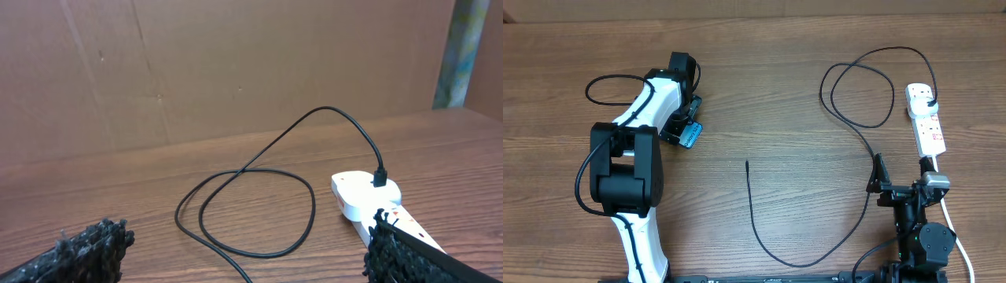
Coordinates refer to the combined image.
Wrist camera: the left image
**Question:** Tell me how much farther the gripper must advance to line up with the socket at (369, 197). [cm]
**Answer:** approx. 16.9 centimeters

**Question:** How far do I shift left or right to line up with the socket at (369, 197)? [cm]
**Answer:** 13.8 centimeters to the right

